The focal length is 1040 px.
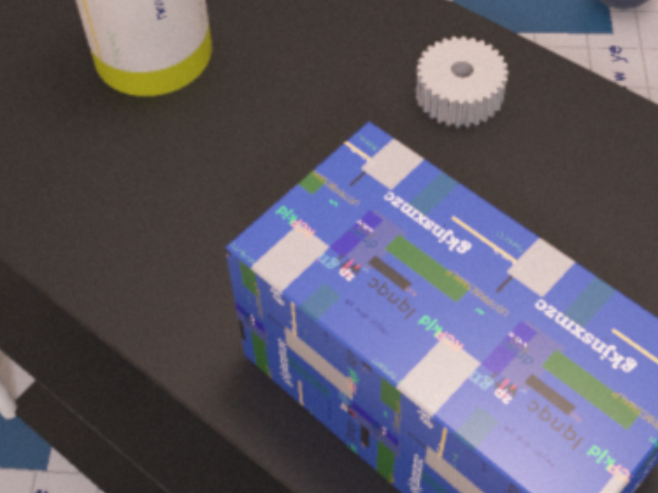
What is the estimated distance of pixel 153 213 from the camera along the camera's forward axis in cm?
39.4

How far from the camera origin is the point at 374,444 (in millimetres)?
323

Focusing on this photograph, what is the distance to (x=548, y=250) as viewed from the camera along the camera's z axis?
0.30m

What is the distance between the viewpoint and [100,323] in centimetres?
36.9

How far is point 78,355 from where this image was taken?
536 millimetres
